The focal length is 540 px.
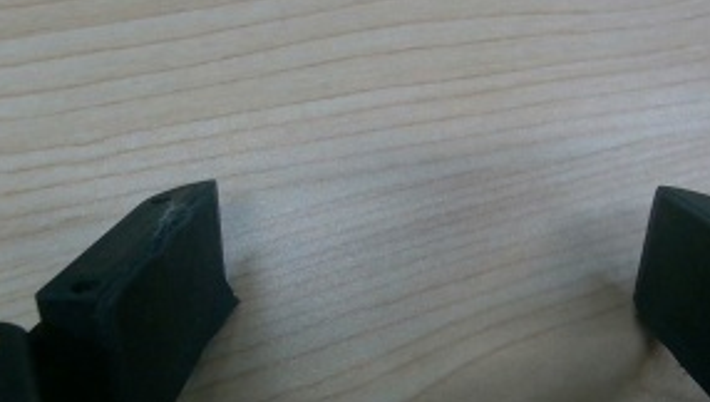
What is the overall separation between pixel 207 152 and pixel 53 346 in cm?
6.3

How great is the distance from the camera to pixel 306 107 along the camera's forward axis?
0.124m

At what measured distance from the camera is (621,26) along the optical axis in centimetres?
13.1

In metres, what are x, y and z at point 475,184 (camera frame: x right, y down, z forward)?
(0.026, -0.003, 0.113)

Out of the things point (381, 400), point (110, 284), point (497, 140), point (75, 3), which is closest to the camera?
point (110, 284)

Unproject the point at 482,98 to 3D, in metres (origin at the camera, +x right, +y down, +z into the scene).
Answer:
(0.030, -0.024, 0.123)

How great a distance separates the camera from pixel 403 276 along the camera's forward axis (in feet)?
0.343

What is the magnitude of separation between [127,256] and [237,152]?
5.4 centimetres

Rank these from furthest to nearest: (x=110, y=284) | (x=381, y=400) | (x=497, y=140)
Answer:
(x=497, y=140) → (x=381, y=400) → (x=110, y=284)

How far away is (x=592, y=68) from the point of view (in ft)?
0.411

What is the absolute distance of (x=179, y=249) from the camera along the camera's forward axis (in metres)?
0.076

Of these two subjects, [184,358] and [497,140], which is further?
[497,140]

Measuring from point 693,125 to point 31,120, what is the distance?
15.0cm

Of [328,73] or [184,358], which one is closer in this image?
[184,358]

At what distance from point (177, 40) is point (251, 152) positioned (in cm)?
3.9

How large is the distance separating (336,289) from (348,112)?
4.1 centimetres

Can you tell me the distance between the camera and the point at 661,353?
96 mm

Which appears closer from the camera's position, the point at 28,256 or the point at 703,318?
the point at 703,318

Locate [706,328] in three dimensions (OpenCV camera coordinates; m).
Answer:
(0.051, 0.019, 0.075)

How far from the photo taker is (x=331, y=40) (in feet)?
0.433

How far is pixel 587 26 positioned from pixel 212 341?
0.113m

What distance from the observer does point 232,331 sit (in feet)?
0.333

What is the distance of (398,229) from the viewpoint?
0.109 meters
